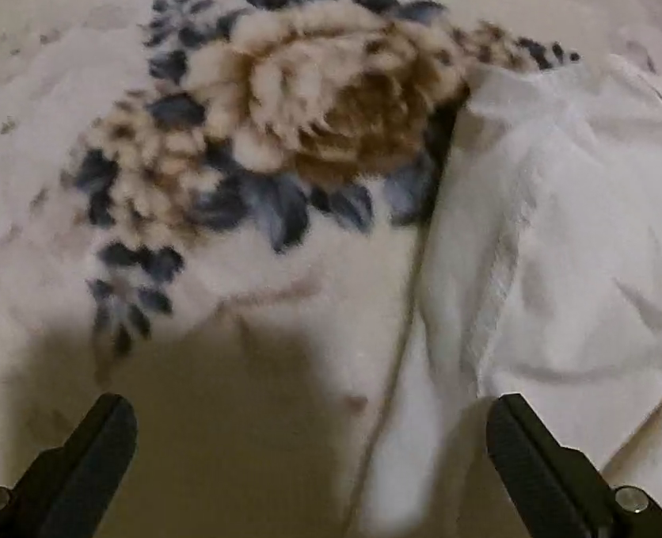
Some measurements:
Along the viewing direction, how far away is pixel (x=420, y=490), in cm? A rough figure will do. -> ~13 centimetres
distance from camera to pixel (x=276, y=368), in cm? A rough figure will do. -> ~15 centimetres
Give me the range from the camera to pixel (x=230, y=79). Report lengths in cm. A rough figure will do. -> ~19 centimetres
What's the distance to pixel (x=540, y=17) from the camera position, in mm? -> ~195 millimetres
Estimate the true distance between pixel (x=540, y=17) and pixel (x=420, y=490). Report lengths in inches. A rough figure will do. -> ~8 inches
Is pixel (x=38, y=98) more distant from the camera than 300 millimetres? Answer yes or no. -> No
